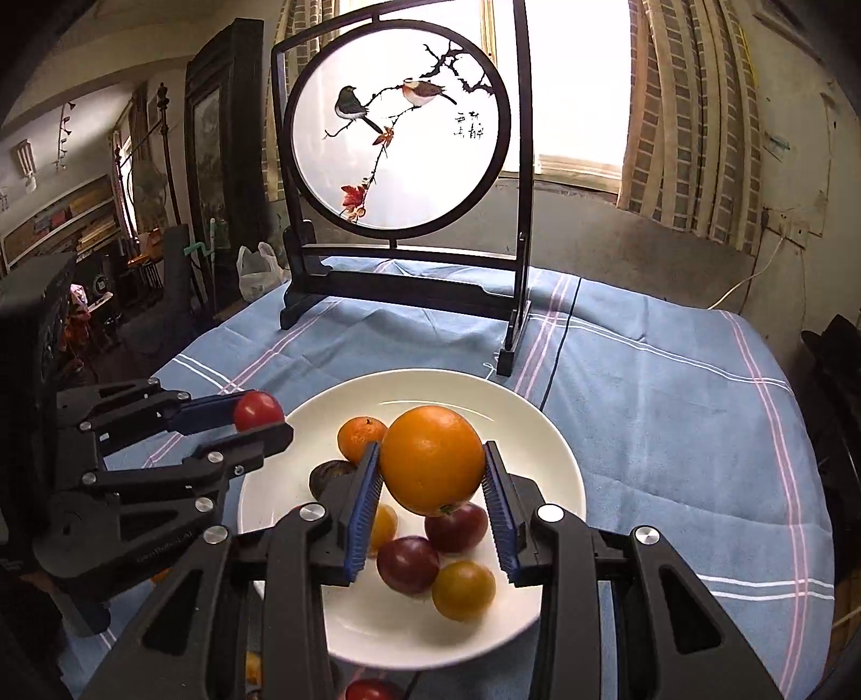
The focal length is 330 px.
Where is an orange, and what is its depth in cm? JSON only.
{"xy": [431, 453], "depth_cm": 10.6}
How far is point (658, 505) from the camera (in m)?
0.21
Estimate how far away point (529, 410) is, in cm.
26.8
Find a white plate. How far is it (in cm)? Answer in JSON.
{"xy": [381, 628], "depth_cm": 15.8}
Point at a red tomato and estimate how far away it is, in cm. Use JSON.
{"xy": [258, 409], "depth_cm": 15.2}
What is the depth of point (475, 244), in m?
1.08
